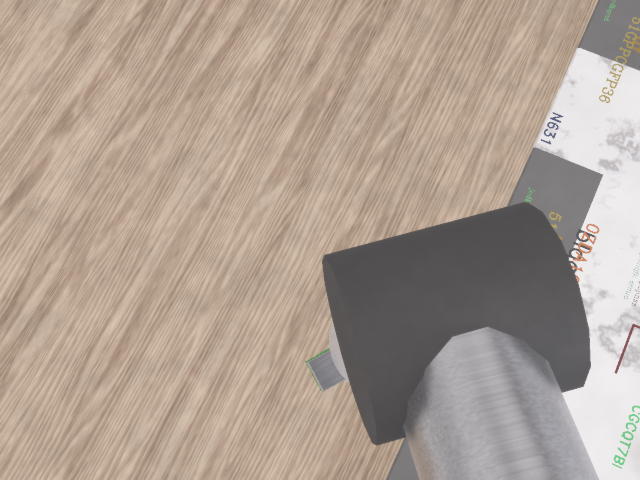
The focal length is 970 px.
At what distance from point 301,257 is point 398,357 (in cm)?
155.0

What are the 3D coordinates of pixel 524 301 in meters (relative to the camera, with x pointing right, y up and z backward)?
(0.075, -0.023, -0.355)

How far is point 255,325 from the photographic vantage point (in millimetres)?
1849

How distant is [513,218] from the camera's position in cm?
37.6

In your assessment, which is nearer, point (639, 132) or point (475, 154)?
point (639, 132)

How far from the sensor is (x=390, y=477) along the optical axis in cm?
84.1

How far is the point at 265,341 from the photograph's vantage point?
1.84m

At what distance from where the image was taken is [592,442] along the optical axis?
2.791 feet

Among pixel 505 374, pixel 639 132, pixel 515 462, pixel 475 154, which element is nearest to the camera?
pixel 515 462

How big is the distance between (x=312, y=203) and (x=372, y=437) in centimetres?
156.7

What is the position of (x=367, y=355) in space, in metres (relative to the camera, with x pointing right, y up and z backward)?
(0.017, -0.042, -0.350)

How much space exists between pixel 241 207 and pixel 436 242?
158.4cm

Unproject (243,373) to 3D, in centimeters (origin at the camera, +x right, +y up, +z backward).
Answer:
(-14.3, -24.9, -181.4)

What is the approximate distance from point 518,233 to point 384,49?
69.12 inches

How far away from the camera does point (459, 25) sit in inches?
82.57

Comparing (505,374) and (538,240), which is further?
(538,240)

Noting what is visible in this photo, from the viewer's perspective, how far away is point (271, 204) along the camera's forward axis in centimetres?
194.3

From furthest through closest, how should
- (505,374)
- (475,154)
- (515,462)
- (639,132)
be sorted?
(475,154) > (639,132) > (505,374) > (515,462)

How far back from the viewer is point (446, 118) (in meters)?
2.01

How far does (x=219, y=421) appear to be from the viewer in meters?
1.78

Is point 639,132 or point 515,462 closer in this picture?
point 515,462

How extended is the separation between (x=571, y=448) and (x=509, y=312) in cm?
5.4

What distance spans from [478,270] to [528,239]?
2.4cm
